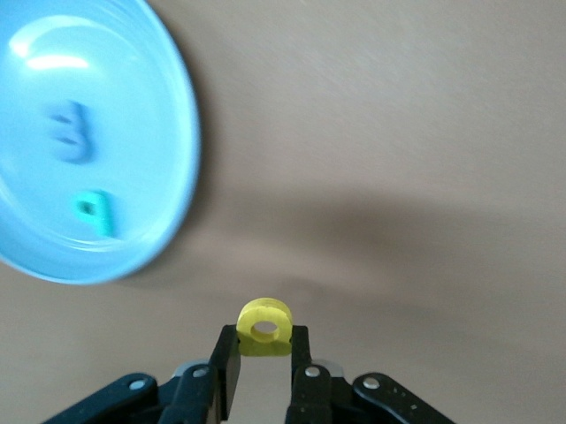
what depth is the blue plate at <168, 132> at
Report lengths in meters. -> 0.207 m
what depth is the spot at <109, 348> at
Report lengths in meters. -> 0.264 m
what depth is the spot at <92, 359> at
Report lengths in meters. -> 0.269 m
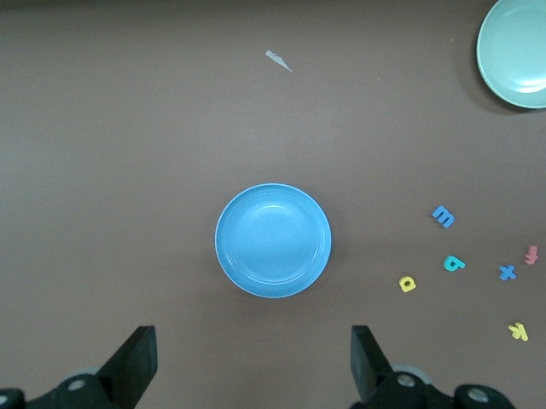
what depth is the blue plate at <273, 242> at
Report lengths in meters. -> 0.581 m
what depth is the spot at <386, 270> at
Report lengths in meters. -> 0.587 m
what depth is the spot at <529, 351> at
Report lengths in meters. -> 0.592 m
